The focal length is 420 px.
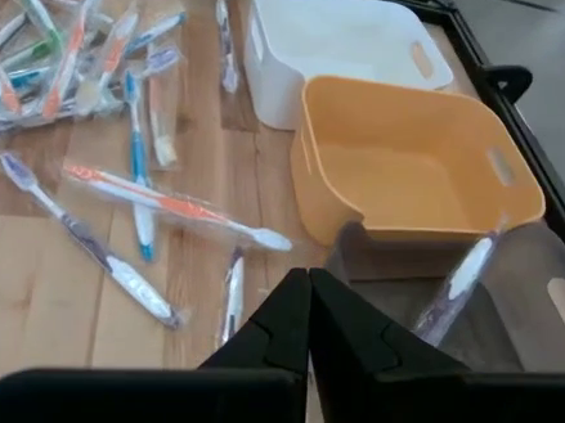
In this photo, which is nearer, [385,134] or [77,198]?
[77,198]

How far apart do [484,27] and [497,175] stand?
302.7 cm

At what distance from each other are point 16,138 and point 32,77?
5.7 centimetres

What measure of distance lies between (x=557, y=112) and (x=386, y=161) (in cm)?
261.8

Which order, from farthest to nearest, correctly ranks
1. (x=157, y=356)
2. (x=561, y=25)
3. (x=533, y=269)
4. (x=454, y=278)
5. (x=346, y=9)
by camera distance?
(x=561, y=25), (x=346, y=9), (x=533, y=269), (x=454, y=278), (x=157, y=356)

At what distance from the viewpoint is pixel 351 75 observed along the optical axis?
0.518m

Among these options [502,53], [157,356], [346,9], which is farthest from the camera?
[502,53]

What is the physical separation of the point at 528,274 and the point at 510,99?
0.360 m

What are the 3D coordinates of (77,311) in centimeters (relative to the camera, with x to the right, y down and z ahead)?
(-13.6, 6.7, 27.3)

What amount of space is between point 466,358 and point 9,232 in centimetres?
36.1

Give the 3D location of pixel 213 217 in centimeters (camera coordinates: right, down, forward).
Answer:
(-5.4, 0.5, 32.2)

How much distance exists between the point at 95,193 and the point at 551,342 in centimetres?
37.7

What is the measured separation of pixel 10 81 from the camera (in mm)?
336

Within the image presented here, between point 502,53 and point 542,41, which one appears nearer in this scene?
point 502,53

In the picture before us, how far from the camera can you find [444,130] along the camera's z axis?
17.15 inches

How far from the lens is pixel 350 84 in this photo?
0.374 metres

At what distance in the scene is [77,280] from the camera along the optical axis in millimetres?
284

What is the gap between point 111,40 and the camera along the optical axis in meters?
0.394

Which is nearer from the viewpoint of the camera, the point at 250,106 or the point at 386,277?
the point at 386,277

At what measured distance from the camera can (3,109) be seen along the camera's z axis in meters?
0.322

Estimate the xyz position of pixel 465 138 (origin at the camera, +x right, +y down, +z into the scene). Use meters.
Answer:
(0.186, -0.075, 0.431)

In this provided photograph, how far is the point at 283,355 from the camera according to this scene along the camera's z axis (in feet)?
0.202

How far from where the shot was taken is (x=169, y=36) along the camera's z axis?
1.495 feet
